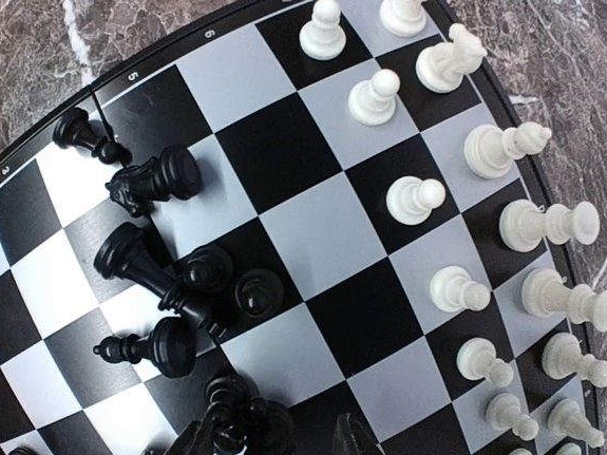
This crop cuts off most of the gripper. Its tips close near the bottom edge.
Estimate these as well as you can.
(1) What's the planar correction from the current tool axis to the board seen at <309, 233>? A rough figure will do.
Solution: 1 centimeter to the right, 4 centimeters up.
(2) Distance of the board seen at <309, 233> from the lens? A rough figure will do.
Solution: 12 centimeters.
